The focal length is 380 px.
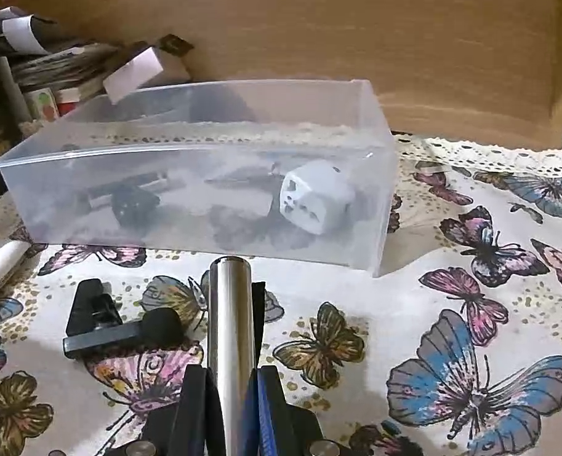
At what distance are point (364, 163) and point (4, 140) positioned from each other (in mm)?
362

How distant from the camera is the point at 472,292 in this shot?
19.8cm

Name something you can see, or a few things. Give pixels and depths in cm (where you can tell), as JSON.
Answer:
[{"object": "steel cylinder", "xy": [229, 371], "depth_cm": 10.7}, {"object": "clear bin", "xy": [200, 187]}]

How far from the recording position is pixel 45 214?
227mm

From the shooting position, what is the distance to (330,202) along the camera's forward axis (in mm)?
195

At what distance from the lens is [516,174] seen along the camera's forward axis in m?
0.32

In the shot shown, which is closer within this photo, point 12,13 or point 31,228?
point 31,228

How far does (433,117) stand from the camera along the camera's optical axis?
0.41 meters

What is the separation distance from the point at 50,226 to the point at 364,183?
0.689ft

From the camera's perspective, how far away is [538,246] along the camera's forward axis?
23.1cm

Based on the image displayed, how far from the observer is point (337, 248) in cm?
21.3

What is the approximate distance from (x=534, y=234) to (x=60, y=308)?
1.080 feet

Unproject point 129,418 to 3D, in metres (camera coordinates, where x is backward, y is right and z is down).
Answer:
(-0.137, -0.063, 0.080)

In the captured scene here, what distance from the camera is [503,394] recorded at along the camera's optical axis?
0.14 metres

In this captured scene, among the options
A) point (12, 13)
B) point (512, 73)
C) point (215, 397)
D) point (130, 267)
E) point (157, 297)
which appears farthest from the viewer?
point (512, 73)

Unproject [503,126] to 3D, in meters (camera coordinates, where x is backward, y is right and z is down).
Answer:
(-0.388, 0.267, -0.129)

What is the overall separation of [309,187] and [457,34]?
309 mm

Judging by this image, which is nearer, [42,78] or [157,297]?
[157,297]
